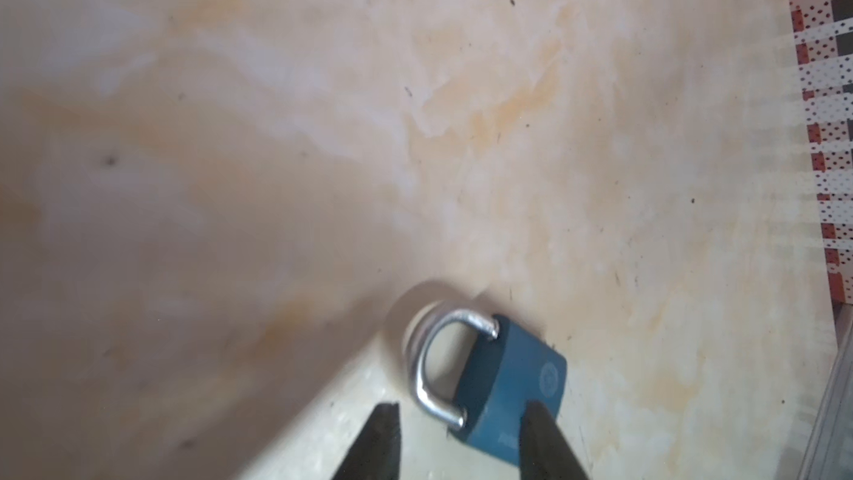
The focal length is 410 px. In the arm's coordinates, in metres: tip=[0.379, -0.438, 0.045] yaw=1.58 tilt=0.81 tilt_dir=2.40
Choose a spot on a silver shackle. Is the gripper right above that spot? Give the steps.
Silver shackle: at (448, 313)
Where the gripper would land: (392, 391)
Gap right in the image ≈ 0.016 m
Gap up in the image ≈ 0.020 m
Image right, in the arm's axes = (cos(yaw), sin(yaw)) = (cos(1.58), sin(1.58)) = (-0.009, 1.000)
Image up, in the arm's axes = (-sin(yaw), cos(yaw)) = (-1.000, -0.009)
Move = gap right × image right + gap up × image up = 0.016 × (-0.009, 1.000) + 0.020 × (-1.000, -0.009) = (-0.020, 0.016) m
Target = tip + move = (0.379, -0.438) + (-0.020, 0.016) = (0.359, -0.422) m
Distance to move = √((-0.020)² + 0.016²) = 0.026 m
Lined up (within 0.02 m)? 0.026 ≥ 0.02, so no
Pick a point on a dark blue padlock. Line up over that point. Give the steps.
Dark blue padlock: at (517, 372)
Where the gripper would land: (392, 391)
Gap right in the image ≈ 0.037 m
Gap up in the image ≈ 0.002 m
Image right, in the arm's axes = (cos(yaw), sin(yaw)) = (cos(1.58), sin(1.58)) = (-0.009, 1.000)
Image up, in the arm's axes = (-sin(yaw), cos(yaw)) = (-1.000, -0.009)
Move = gap right × image right + gap up × image up = 0.037 × (-0.009, 1.000) + 0.002 × (-1.000, -0.009) = (-0.002, 0.037) m
Target = tip + move = (0.379, -0.438) + (-0.002, 0.037) = (0.377, -0.401) m
Distance to move = √((-0.002)² + 0.037²) = 0.037 m
Lined up to begin with (within 0.02 m)? 0.037 ≥ 0.02, so no
